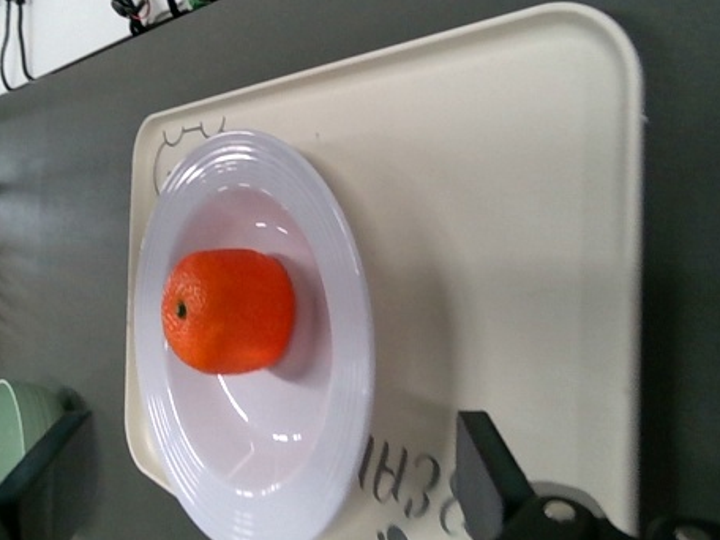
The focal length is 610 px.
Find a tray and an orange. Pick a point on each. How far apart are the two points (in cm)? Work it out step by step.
Tray: at (477, 147), depth ≈ 25.5 cm
Orange: at (228, 310), depth ≈ 30.7 cm
Difference in the image plane ≈ 13.4 cm
Depth difference = 30.7 - 25.5 = 5.2 cm
Total distance = √(difference in the image plane² + depth difference²) = √(13.4² + 5.2²) = 14.4 cm
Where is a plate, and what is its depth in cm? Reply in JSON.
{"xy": [259, 447], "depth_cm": 36.0}
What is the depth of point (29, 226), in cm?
73.4
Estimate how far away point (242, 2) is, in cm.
40.0
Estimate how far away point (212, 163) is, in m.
0.36
